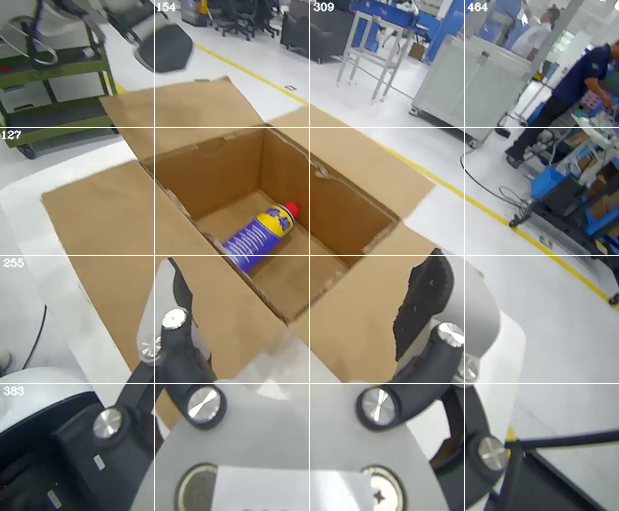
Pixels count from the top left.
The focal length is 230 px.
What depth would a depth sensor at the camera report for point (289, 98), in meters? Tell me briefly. 2.490 m or so.
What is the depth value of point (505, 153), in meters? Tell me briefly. Roughly 2.937 m.
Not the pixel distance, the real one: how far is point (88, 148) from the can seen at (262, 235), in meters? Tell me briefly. Roughly 1.644 m in a straight line.
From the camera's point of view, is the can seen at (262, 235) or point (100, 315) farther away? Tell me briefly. The can seen at (262, 235) is farther.
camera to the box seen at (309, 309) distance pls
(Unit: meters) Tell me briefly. That's 0.235 m.
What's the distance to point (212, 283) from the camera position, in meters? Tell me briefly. Roughly 0.226 m.
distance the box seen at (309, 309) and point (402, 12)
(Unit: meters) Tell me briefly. I get 3.825 m.
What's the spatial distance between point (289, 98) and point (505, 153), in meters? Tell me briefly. roughly 3.002 m
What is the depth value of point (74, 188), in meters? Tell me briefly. It's 0.257 m away.
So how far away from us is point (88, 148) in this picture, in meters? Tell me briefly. Approximately 1.320 m.
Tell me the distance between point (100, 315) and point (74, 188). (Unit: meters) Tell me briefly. The distance is about 0.174 m.
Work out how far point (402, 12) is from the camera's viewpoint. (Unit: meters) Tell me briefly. Roughly 2.481 m from the viewpoint.
